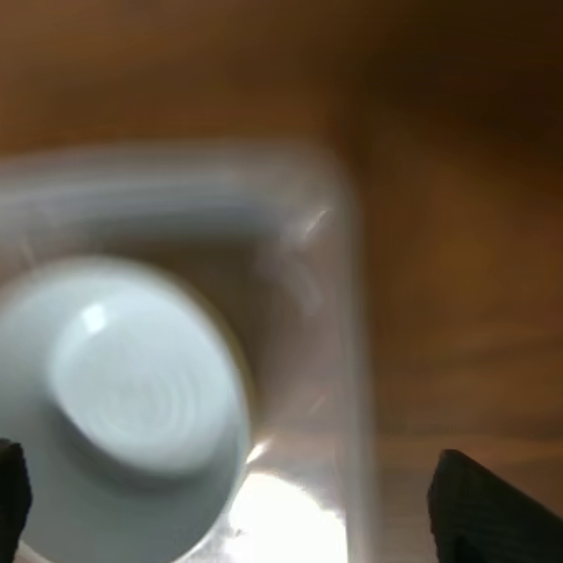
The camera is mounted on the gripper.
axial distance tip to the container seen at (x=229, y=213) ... 19.5 centimetres
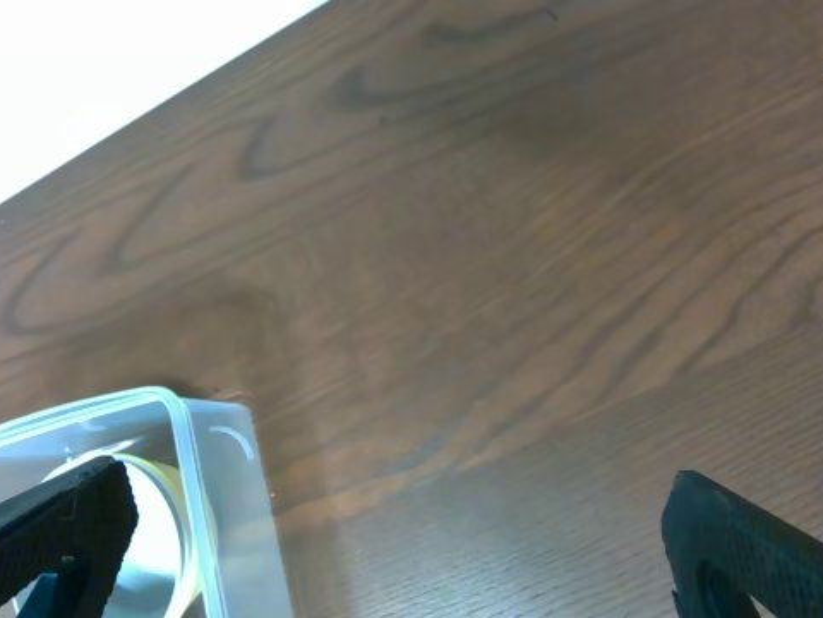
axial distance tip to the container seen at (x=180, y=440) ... 15.9 centimetres
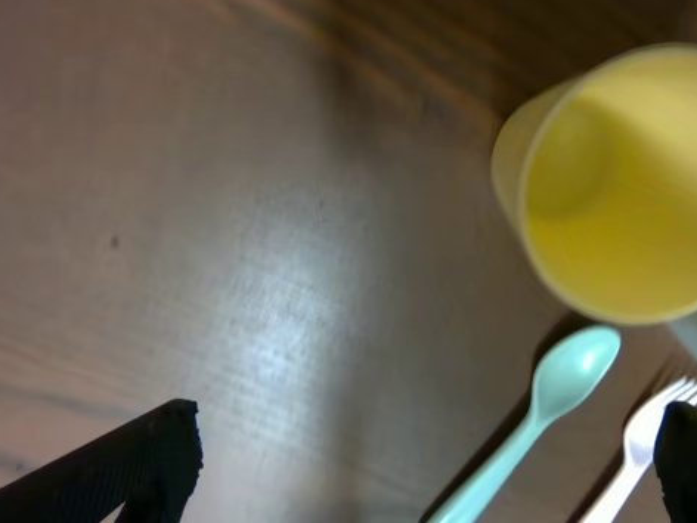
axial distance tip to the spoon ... 11.6 centimetres
